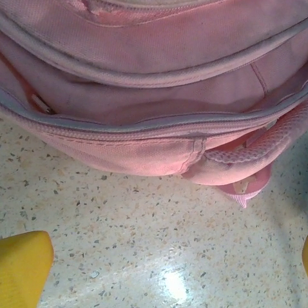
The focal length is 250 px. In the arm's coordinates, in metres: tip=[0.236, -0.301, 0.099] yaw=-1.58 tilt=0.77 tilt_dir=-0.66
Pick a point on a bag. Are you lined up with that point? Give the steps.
Bag: pixel (160, 97)
Spot straight below the gripper: (111, 218)
Gap right in the picture: about 0.010 m
Gap up in the picture: about 0.070 m
Picture right, in the arm's axes = (cos(yaw), sin(yaw)) = (cos(-1.58), sin(-1.58)) = (-0.009, -1.000)
Picture up, in the arm's axes = (-sin(yaw), cos(yaw)) = (1.000, -0.009)
Move = gap right * picture right + gap up * picture up = 0.010 * (-0.009, -1.000) + 0.070 * (1.000, -0.009) = (0.070, -0.011) m
Target = tip + move = (0.236, -0.301) + (0.070, -0.011) = (0.306, -0.312) m
Distance to move = sqrt(0.070^2 + (-0.011)^2) = 0.071 m
Lined up (within 0.02 m)? 0.071 >= 0.02, so no
